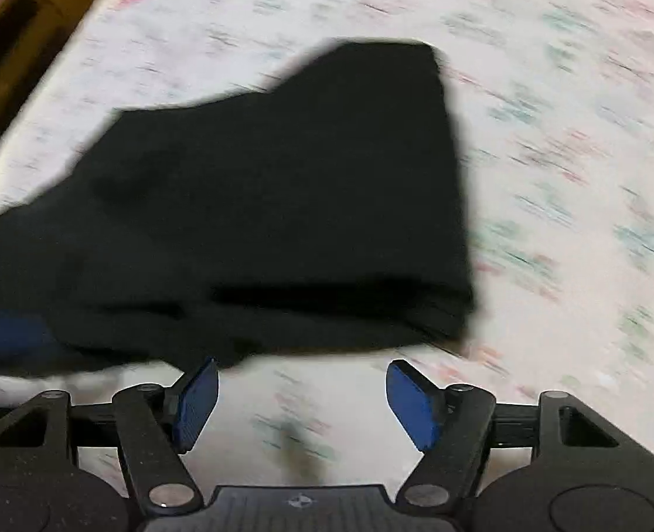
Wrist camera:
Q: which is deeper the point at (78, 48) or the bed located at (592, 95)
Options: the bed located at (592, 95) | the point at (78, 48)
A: the point at (78, 48)
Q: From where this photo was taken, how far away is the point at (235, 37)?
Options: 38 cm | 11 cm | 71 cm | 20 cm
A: 38 cm
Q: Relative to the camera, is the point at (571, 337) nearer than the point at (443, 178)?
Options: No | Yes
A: Yes
